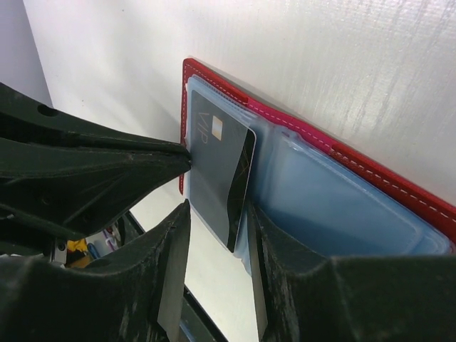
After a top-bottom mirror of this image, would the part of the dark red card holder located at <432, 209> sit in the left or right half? right
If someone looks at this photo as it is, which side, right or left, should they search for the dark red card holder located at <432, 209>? right
